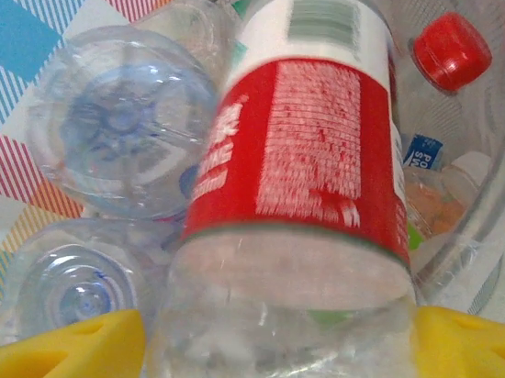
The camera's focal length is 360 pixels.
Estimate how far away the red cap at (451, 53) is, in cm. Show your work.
Actual size ≈ 3.1 cm
Edges: (429, 25), (473, 81)
Apparent size = sqrt((473 - 429)^2 + (81 - 25)^2) = 71 px
Depth = focal length * actual size / apparent size = 360 * 3.1 / 71 = 15.7 cm
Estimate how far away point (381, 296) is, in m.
0.08
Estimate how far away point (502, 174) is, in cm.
11.1
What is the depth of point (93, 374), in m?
0.07
